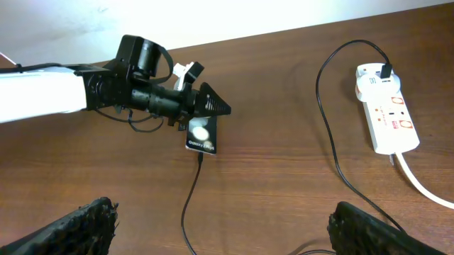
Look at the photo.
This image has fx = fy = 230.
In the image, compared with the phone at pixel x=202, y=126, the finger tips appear lower.
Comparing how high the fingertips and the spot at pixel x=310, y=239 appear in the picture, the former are higher.
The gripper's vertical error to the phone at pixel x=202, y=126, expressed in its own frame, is 136 mm down.
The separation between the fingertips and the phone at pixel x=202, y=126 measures 412 mm.
